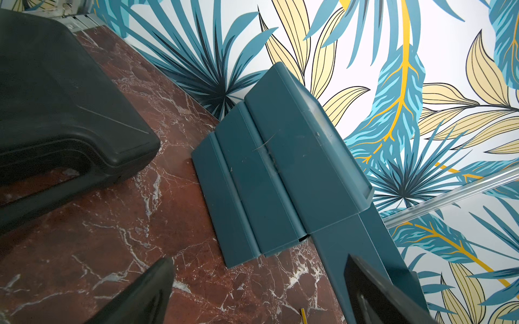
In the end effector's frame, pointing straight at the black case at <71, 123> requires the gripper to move up.
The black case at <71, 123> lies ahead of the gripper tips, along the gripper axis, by 10.6 cm.
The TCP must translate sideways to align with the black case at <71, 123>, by 17.8 cm to the left.
